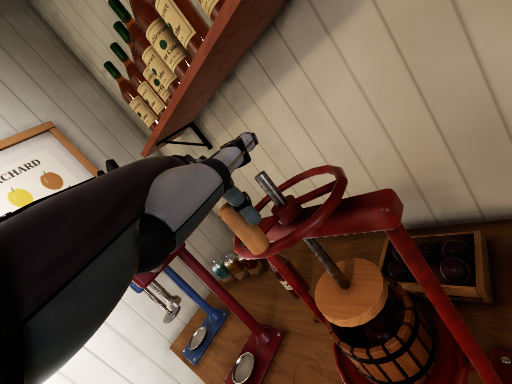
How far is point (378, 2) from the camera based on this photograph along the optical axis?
16.34 inches

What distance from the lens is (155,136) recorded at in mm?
739

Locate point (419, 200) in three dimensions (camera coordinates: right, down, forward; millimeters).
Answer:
(434, 23, 604)

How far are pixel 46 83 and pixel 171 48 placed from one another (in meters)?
0.816

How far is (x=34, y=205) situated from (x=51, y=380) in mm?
1154

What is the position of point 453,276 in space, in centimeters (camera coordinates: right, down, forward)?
(39.5, 16.9, 45.6)

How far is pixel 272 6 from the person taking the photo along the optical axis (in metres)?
0.455

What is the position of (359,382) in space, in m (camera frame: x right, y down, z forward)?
(0.158, 0.291, 0.347)

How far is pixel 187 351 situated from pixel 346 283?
31.94 inches

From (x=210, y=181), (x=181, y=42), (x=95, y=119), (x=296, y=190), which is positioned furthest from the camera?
(x=95, y=119)

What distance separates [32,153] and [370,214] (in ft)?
3.938

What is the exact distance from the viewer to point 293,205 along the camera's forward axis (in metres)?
0.282

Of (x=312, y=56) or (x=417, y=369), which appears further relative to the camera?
(x=312, y=56)

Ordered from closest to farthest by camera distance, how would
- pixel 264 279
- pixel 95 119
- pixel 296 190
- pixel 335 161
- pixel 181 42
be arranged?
pixel 181 42 < pixel 335 161 < pixel 296 190 < pixel 264 279 < pixel 95 119

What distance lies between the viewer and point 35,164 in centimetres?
88.4

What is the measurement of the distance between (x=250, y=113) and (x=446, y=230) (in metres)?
0.635

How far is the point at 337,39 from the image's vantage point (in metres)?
0.483

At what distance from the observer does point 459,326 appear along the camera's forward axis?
0.823ft

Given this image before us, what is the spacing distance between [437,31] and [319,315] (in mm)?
552

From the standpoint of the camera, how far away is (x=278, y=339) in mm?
637

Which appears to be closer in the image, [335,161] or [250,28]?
[250,28]

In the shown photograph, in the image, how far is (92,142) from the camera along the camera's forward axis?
1023 mm

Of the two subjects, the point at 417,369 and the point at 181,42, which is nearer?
the point at 417,369
